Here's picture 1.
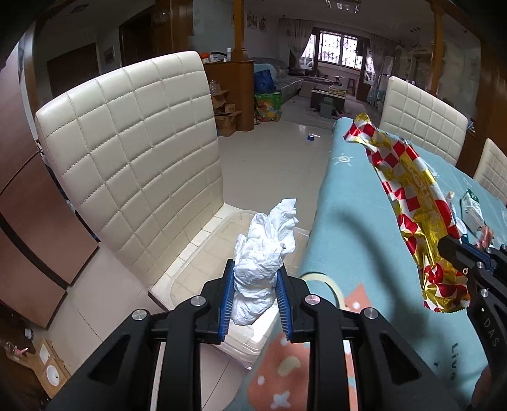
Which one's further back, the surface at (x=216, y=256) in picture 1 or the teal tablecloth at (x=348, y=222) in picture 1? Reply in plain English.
Between the surface at (x=216, y=256) in picture 1 and the teal tablecloth at (x=348, y=222) in picture 1, the object deeper in the scene is the surface at (x=216, y=256) in picture 1.
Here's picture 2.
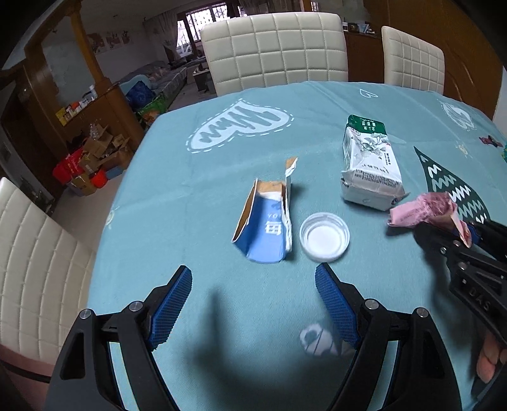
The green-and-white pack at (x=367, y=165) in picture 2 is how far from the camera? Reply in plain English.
The estimated depth of the green-and-white pack at (x=367, y=165) in picture 2 from the camera is 5.5 inches.
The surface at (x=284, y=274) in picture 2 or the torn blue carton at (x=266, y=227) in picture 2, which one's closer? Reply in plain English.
Between the surface at (x=284, y=274) in picture 2 and the torn blue carton at (x=266, y=227) in picture 2, the nearer to the camera turns out to be the surface at (x=284, y=274) in picture 2.
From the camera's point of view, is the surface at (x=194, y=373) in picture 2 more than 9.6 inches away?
No
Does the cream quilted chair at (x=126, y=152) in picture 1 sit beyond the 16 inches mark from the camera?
No
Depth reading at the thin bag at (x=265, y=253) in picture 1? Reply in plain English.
Looking through the camera, the thin bag at (x=265, y=253) in picture 1 is about 4.4 inches away.
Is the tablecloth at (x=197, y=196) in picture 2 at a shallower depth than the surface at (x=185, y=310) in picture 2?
No
